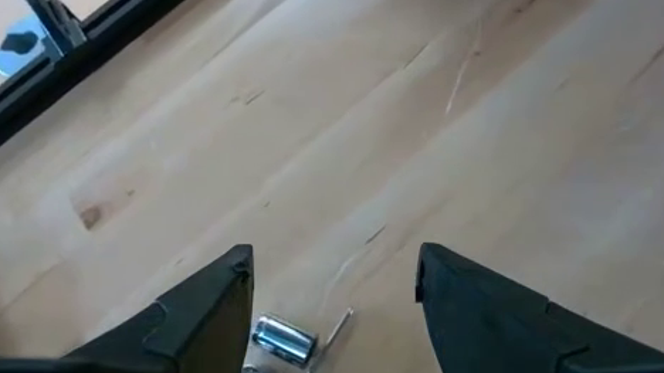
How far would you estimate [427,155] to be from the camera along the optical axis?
0.237 metres

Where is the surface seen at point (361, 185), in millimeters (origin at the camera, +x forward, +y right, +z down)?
(236, 14, -1)

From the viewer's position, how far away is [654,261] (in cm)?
20.5

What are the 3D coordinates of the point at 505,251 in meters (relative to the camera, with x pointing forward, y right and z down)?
(0.215, 0.079, 0.030)

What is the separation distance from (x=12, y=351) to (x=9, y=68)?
183mm

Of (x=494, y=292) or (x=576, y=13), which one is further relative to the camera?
(x=576, y=13)

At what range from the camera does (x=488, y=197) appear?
8.85 inches

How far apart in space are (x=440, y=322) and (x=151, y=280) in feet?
0.602

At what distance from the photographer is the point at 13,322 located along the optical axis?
237mm

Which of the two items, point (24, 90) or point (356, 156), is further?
point (24, 90)

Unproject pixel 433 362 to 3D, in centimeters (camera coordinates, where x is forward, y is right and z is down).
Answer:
(20.3, 4.4, 7.7)

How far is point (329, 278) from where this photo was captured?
222 mm

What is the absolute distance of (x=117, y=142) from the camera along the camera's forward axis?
10.55 inches

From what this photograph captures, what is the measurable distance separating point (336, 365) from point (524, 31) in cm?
19.8

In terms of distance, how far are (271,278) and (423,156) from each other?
9.8 centimetres

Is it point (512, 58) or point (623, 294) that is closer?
point (623, 294)

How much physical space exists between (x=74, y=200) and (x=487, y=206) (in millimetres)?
227

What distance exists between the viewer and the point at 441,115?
0.243 m

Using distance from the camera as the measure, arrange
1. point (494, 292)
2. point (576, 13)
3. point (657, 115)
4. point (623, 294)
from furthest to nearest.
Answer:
point (576, 13), point (657, 115), point (623, 294), point (494, 292)

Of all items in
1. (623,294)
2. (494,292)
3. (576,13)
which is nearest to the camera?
(494,292)

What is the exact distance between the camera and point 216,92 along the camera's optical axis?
0.885 ft

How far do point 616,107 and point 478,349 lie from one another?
0.659 feet

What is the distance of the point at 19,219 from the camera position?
26.0cm
